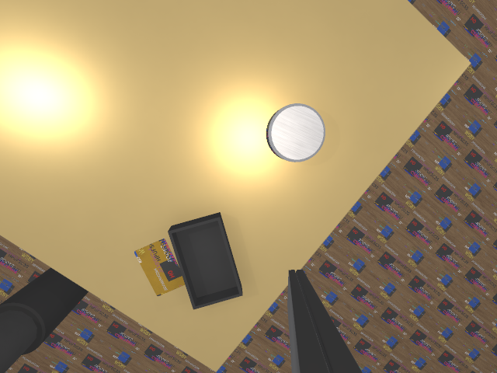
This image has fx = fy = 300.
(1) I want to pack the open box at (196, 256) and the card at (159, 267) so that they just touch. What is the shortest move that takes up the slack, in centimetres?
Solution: ~0.5 cm
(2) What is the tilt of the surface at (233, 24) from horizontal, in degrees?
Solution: ~0 degrees
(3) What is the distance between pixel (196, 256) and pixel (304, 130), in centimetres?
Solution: ~26.0 cm
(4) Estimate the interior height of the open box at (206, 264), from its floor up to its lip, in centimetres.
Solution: ~2.6 cm
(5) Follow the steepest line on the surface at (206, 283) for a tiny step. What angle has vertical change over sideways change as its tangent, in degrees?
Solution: ~0 degrees
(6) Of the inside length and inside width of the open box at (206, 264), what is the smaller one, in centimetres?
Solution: ~7.2 cm
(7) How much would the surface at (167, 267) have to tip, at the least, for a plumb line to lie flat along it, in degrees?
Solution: ~90 degrees
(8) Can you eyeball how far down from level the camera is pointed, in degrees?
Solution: ~80 degrees
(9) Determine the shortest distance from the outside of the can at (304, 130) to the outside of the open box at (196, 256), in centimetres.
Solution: ~12.6 cm
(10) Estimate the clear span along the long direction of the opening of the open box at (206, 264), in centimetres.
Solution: ~12.4 cm
